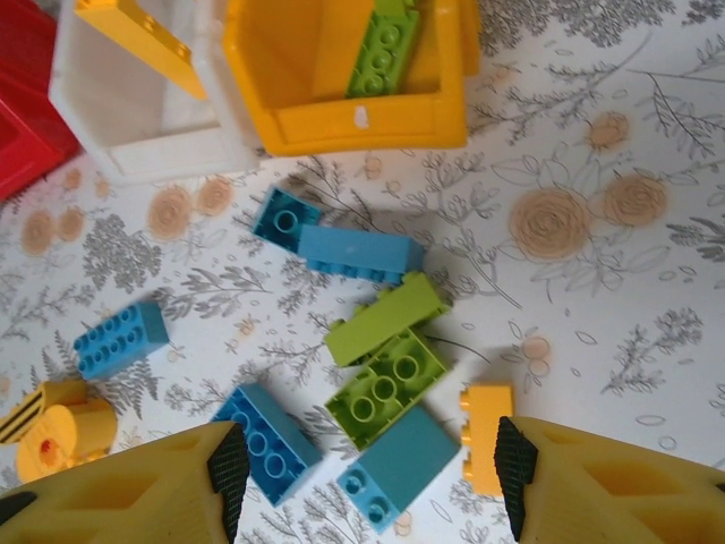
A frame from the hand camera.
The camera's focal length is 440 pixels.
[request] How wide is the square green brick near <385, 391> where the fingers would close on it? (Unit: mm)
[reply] 32 mm
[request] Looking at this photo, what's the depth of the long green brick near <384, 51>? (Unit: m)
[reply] 0.264 m
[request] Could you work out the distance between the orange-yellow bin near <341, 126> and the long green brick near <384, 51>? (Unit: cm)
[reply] 6.3 cm
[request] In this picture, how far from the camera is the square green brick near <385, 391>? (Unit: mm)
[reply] 234 mm
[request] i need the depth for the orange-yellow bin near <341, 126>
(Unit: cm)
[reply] 24.1 cm
